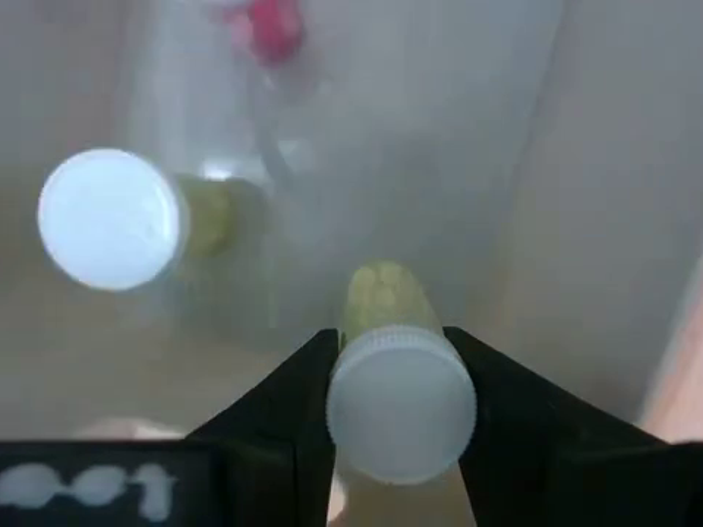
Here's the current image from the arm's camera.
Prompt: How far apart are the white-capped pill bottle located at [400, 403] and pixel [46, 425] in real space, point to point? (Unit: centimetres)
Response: 15.1 centimetres

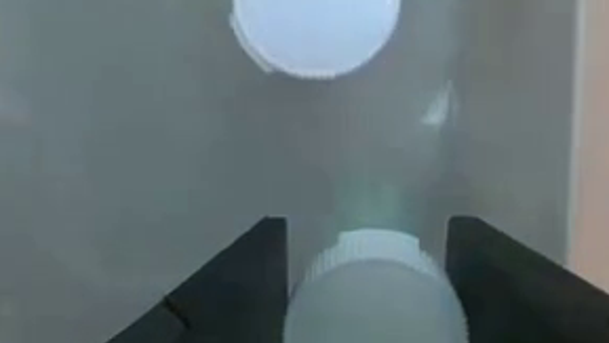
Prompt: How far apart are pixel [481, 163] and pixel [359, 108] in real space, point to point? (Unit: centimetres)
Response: 3.5 centimetres

